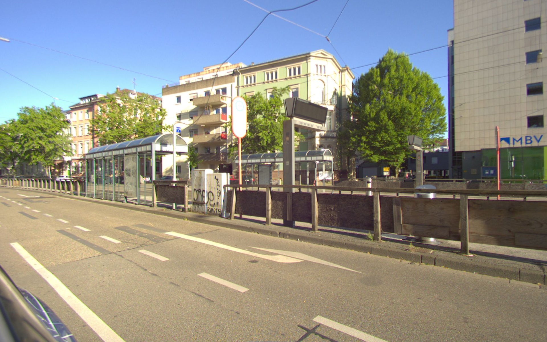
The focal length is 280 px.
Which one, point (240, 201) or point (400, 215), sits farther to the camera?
point (240, 201)

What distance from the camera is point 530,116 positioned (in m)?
29.5

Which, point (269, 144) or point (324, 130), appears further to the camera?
point (269, 144)

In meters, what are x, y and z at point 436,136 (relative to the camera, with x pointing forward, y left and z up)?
(31.94, -18.85, 3.67)

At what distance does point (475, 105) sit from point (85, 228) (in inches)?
1527

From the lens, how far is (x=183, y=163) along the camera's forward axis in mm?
45391

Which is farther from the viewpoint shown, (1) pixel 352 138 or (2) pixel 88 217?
(1) pixel 352 138

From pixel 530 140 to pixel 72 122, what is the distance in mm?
76204

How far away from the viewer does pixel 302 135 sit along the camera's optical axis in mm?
36022

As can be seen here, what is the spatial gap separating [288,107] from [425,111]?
32762 millimetres

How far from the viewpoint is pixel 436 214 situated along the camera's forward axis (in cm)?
491

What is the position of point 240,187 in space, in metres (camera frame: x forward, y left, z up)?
(8.36, 0.85, -0.50)

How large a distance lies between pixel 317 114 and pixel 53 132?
204 ft

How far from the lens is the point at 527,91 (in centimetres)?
2971

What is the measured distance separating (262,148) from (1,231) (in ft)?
88.5

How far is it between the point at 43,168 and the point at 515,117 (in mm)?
75707

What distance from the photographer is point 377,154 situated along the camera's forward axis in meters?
30.1

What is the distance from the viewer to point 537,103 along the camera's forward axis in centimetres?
2908

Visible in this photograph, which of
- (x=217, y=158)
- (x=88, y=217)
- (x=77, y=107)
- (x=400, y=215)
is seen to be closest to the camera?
(x=400, y=215)

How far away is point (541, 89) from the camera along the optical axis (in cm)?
3252

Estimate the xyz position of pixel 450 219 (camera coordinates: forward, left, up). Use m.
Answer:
(4.77, -3.04, -0.81)

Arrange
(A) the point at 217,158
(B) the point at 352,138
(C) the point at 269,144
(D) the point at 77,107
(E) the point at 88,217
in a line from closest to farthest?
1. (E) the point at 88,217
2. (B) the point at 352,138
3. (C) the point at 269,144
4. (A) the point at 217,158
5. (D) the point at 77,107

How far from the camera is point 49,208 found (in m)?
13.1
